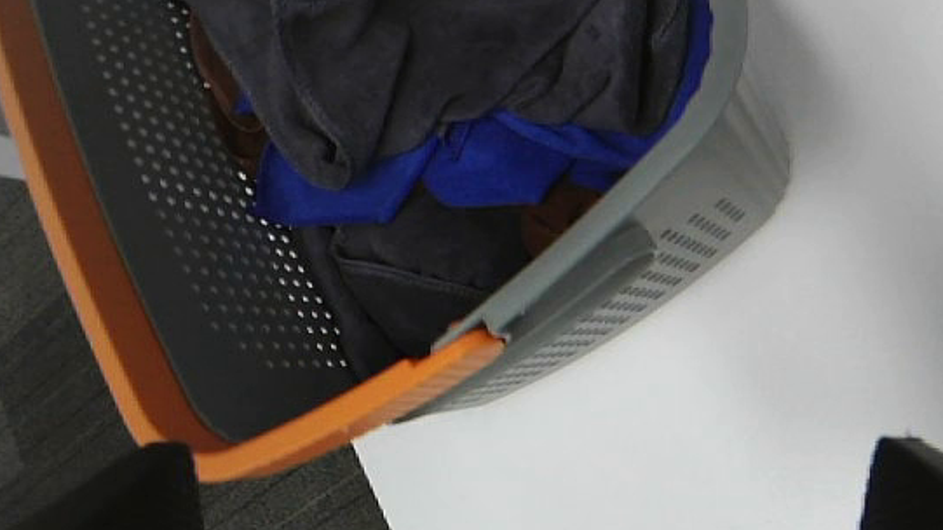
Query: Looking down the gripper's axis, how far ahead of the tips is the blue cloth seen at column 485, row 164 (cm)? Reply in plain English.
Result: The along-axis distance from the fingertips to the blue cloth seen at column 485, row 164 works out to 30.5 cm.
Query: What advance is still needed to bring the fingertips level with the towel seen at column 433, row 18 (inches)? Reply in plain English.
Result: Counting only the direction the gripper points, the towel seen at column 433, row 18 is ahead of the jaw tips by 12.8 in.
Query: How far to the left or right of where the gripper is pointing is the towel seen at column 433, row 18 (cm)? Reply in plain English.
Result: Taken left-right from the claw, the towel seen at column 433, row 18 is located 4.2 cm to the left.
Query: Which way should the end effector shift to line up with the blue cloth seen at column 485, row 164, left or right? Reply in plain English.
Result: The blue cloth seen at column 485, row 164 lies to the gripper's left.
